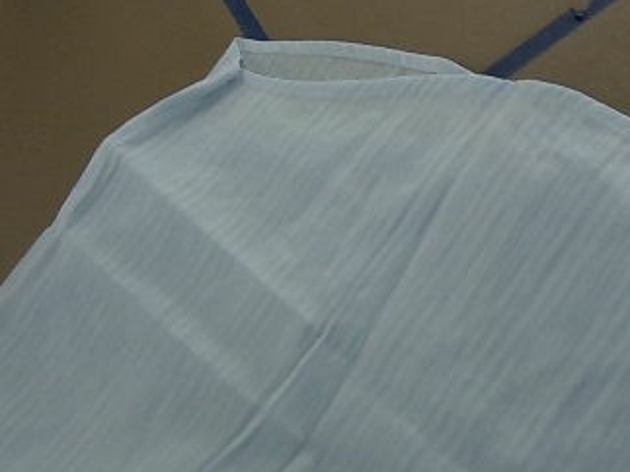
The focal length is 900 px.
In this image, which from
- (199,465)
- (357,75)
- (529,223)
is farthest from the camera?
(357,75)

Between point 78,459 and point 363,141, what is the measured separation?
0.626ft

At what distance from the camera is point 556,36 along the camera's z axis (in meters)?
0.384

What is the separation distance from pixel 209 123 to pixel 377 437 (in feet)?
0.590

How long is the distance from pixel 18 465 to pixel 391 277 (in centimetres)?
19.6

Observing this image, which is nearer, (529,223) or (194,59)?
(529,223)

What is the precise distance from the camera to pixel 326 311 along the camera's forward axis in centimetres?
38.6

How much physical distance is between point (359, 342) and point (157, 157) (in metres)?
0.153

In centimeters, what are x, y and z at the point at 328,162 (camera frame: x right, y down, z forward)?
(0.6, -3.3, 41.0)

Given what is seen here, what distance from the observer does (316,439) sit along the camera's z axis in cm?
37.0

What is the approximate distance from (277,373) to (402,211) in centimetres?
8.7

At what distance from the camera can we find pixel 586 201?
352 mm

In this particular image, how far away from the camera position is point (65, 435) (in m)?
0.424

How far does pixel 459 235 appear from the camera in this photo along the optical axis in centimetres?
37.1

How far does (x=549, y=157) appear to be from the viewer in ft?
1.198

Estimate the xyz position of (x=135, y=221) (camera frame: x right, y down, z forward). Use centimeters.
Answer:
(-8.8, -0.7, 45.0)

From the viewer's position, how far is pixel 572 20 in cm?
38.4

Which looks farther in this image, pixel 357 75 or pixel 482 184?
pixel 357 75

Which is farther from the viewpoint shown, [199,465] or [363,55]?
[363,55]

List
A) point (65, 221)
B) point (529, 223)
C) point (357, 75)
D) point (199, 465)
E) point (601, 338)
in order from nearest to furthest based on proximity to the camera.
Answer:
point (601, 338) → point (529, 223) → point (199, 465) → point (357, 75) → point (65, 221)

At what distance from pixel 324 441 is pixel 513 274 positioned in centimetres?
10.2

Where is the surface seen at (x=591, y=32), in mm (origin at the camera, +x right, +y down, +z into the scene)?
(119, -88, 377)

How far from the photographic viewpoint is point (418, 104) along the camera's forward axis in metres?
0.400
